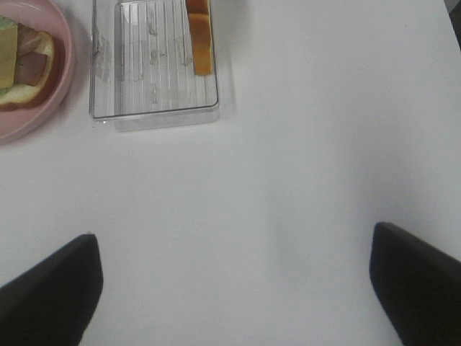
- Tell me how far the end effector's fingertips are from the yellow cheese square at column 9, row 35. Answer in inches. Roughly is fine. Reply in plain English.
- It measures 17 inches.
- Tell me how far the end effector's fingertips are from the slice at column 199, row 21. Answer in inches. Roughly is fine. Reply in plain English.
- It measures 11 inches.
